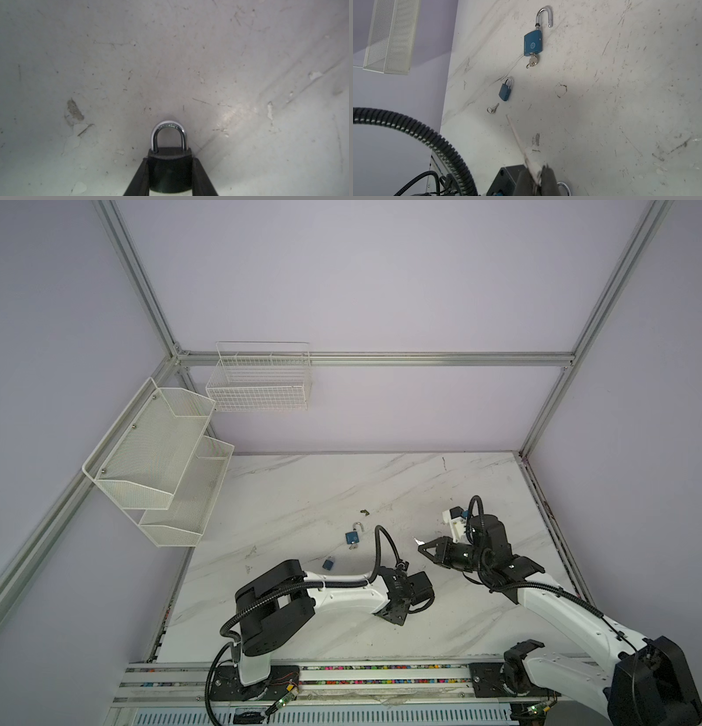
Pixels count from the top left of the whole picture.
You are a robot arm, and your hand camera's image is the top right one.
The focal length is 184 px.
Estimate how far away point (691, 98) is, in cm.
15.9
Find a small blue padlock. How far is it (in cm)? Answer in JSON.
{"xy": [505, 92], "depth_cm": 36.2}
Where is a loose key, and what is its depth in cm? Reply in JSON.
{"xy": [492, 109], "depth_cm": 40.8}
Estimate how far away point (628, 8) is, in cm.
21.0
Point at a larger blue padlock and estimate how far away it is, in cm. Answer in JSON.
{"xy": [533, 44], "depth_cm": 30.9}
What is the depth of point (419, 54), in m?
0.660
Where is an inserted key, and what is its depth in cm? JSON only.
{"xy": [531, 62], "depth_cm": 31.5}
